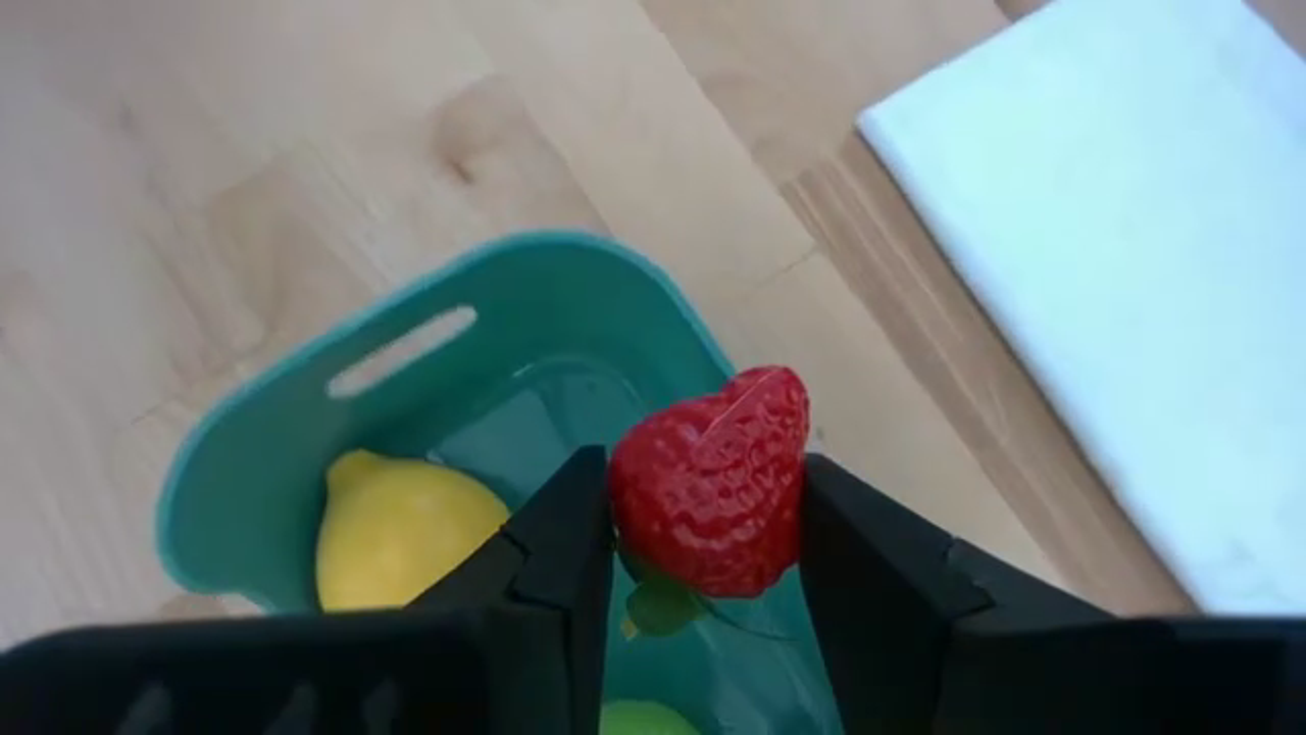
The red strawberry at (713, 476): how wide, in inches?
=> 1.1 inches
depth of the teal tupperware at (243, 427)
(in inches)
=> 4.7 inches
The yellow lemon at (405, 533) vs the red strawberry at (713, 476), which is nearer the lens?
=> the red strawberry
What is the true 3D distance from the red strawberry at (713, 476) to the teal tupperware at (243, 427), in inches?
=> 3.5 inches
